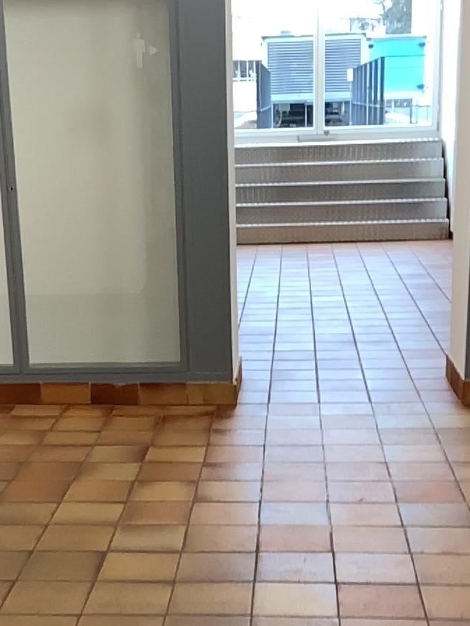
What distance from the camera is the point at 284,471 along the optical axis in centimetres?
467

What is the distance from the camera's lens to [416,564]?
12.2ft

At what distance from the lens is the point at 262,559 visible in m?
3.78

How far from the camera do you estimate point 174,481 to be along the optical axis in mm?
4569

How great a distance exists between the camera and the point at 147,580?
142 inches
